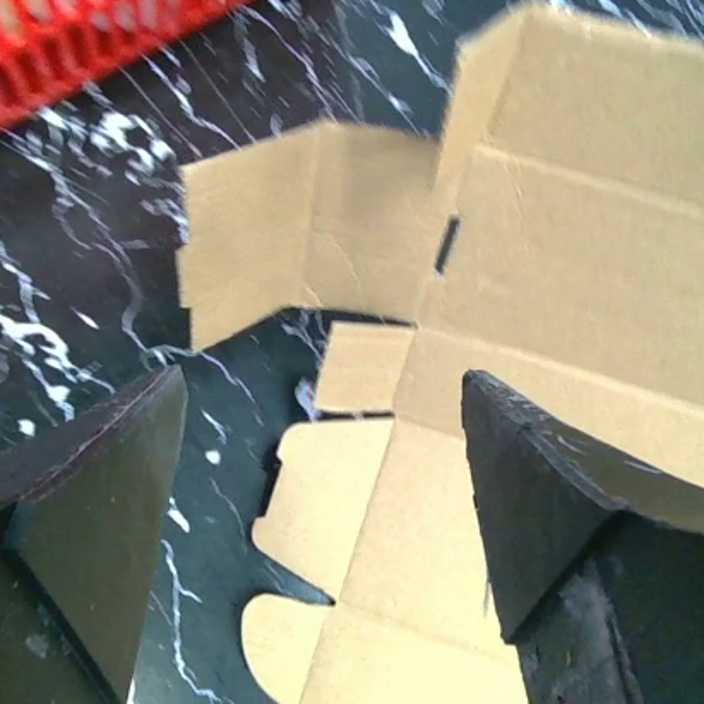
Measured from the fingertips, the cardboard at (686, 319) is 157 mm away.
